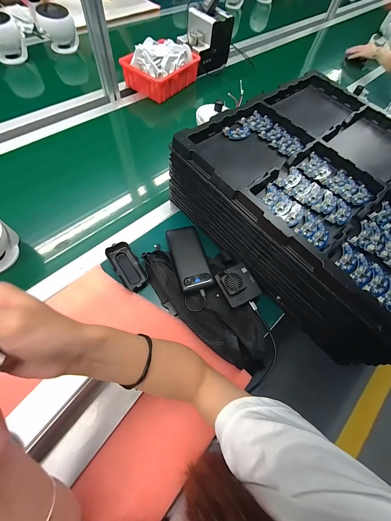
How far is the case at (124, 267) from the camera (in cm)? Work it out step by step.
Edge pixels: (113, 244), (140, 289)
Real span: about 11.2 cm
Span in pixels = sqrt((140 - 113)^2 + (289 - 244)^2) = 52 px
Focal length: about 220 px
Distance from the camera = focal length * real span / span in pixels = 220 * 11.2 / 52 = 47.4 cm
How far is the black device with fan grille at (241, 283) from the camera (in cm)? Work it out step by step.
Edge pixels: (229, 267), (249, 302)
Real span: about 8.1 cm
Span in pixels = sqrt((249 - 229)^2 + (302 - 267)^2) = 40 px
Distance from the camera = focal length * real span / span in pixels = 220 * 8.1 / 40 = 44.5 cm
